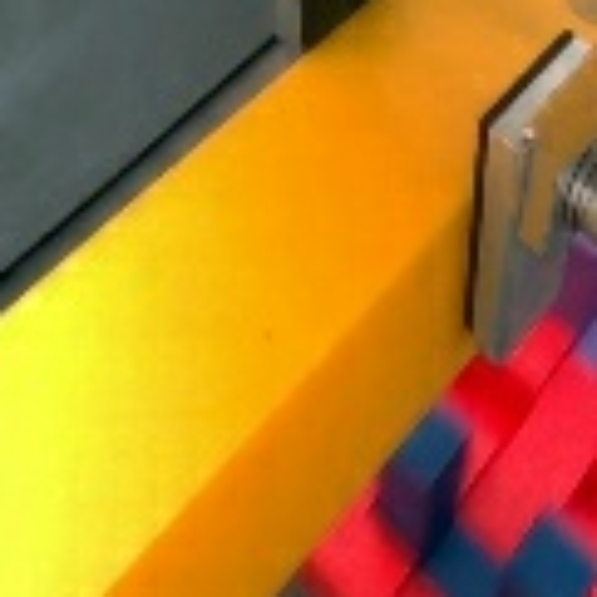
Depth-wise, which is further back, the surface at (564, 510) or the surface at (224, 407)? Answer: Measured from the camera, the farther of the surface at (564, 510) and the surface at (224, 407) is the surface at (564, 510).
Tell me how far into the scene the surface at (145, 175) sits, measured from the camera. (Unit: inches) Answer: As far as I can tell, the surface at (145, 175) is 22.6 inches from the camera.
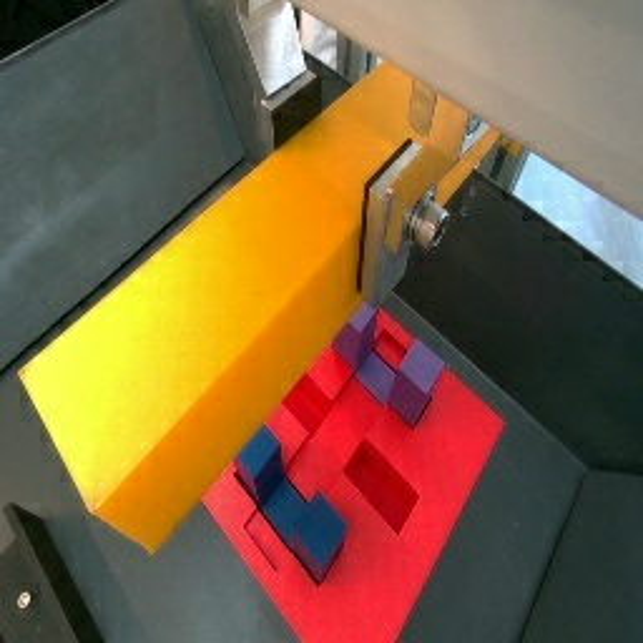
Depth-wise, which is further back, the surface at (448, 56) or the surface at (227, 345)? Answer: Measured from the camera, the farther of the surface at (448, 56) and the surface at (227, 345) is the surface at (227, 345).
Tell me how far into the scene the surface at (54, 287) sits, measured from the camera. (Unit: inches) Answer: As far as I can tell, the surface at (54, 287) is 18.7 inches from the camera.
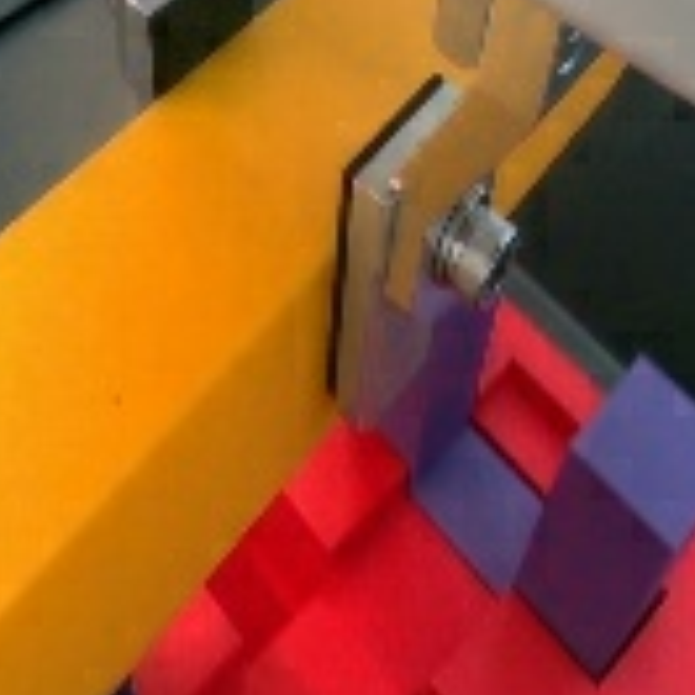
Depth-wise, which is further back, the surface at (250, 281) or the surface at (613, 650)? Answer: Measured from the camera, the farther of the surface at (250, 281) and the surface at (613, 650) is the surface at (613, 650).
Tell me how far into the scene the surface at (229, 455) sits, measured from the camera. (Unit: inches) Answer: As far as I can tell, the surface at (229, 455) is 4.5 inches from the camera.
